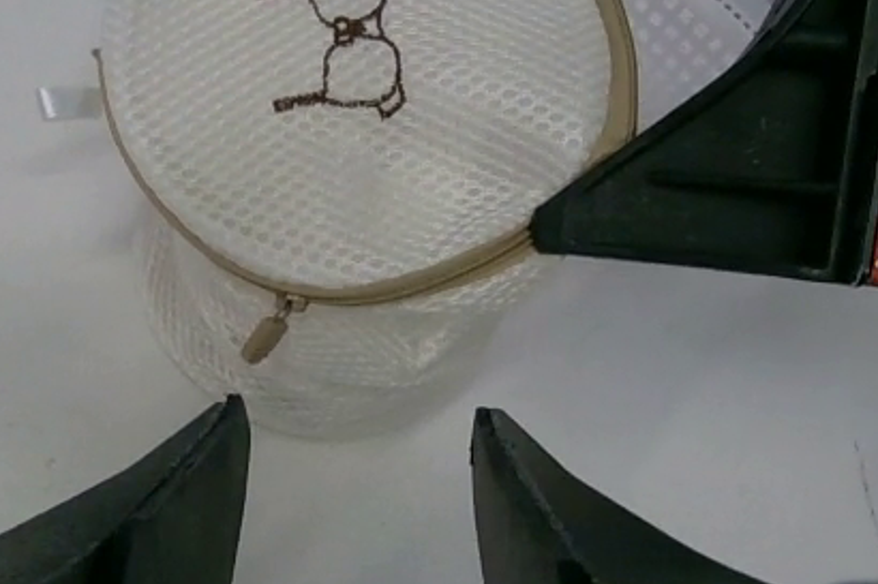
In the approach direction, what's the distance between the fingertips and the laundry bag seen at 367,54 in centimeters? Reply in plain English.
Moving straight along its axis, the tool tip reaches the level of the laundry bag seen at 367,54 after 13.7 centimetres.
